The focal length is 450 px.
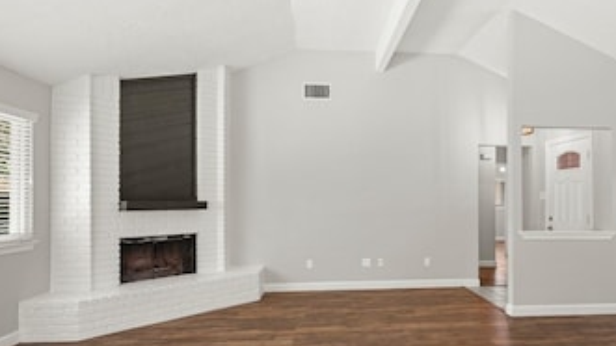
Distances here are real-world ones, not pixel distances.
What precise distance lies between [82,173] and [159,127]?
1.07 meters

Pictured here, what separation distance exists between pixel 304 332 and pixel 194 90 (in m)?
3.35

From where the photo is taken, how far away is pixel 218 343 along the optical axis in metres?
4.12

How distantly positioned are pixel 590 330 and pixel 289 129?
449 cm

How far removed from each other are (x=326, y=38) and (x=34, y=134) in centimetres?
345

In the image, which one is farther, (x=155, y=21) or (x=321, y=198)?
(x=321, y=198)

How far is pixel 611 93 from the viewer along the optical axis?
15.4ft

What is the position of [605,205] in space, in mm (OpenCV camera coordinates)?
(3415, 366, 4722)

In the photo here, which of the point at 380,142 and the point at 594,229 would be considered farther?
the point at 380,142

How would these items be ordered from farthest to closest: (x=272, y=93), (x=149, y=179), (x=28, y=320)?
(x=272, y=93), (x=149, y=179), (x=28, y=320)

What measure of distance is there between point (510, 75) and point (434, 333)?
287 centimetres

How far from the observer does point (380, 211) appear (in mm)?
6372

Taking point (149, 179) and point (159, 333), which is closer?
point (159, 333)

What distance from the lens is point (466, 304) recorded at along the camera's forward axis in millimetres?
5138

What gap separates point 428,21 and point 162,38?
285cm

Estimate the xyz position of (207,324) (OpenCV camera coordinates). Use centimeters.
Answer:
(-101, 160, 480)

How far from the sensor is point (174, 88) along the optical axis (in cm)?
591

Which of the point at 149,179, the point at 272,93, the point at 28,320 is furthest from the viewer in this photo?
the point at 272,93

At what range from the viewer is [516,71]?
15.6ft

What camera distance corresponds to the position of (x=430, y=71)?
21.6ft

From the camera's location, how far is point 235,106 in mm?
6584

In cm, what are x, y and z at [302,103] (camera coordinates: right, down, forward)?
(-1, -94, 660)

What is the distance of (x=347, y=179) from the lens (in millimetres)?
6437
